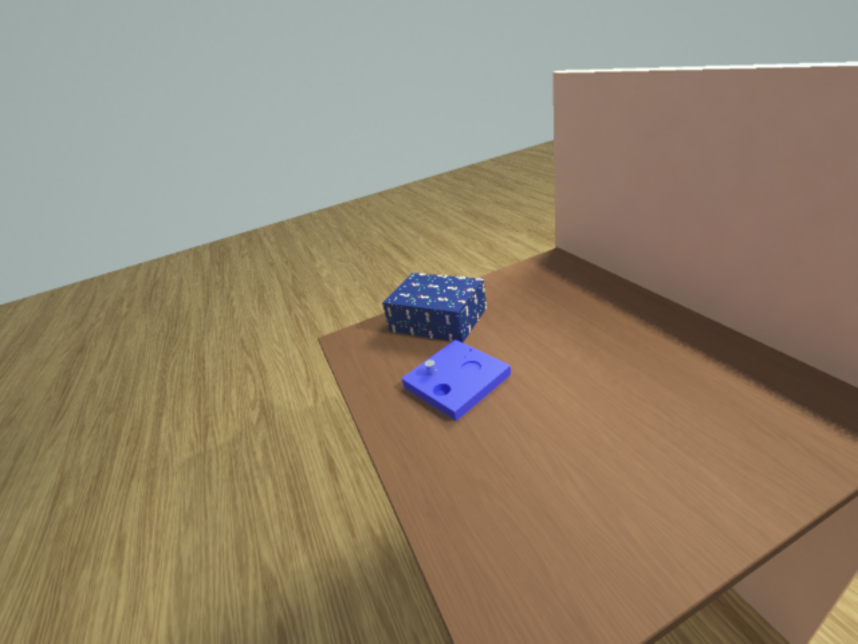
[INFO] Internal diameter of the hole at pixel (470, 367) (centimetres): 4.5
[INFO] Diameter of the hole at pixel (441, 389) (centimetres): 3.9
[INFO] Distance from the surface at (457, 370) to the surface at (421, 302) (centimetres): 22.6
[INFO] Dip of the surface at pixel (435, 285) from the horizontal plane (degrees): 0
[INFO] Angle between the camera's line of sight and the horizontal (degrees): 33
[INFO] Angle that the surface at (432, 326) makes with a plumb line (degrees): 0
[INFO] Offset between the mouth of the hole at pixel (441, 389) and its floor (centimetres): 1.8
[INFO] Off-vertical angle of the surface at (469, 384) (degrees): 90
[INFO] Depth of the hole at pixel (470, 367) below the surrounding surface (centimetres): 0.5
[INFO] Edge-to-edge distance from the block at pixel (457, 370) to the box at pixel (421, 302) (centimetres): 2.2
